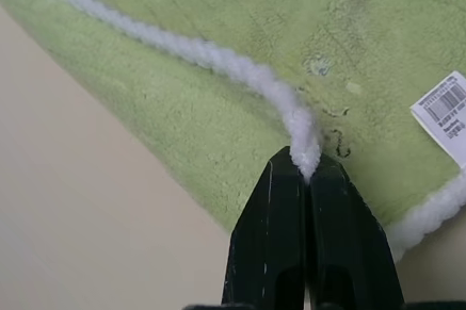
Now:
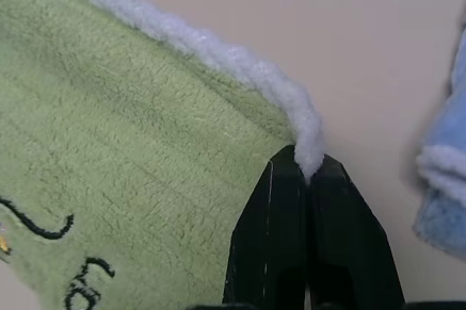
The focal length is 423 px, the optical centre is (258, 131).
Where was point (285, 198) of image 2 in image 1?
on the gripper
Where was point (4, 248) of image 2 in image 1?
hidden
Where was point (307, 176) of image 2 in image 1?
on the gripper
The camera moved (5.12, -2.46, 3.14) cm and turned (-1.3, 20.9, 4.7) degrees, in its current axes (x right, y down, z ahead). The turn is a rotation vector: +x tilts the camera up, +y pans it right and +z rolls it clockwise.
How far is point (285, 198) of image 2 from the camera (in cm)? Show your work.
Match in image 1: it moves with the camera, so can't triangulate
Depth ~ 10.0 cm
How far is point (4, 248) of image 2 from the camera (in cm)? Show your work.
Match in image 1: hidden, so can't triangulate
Depth ~ 14.0 cm
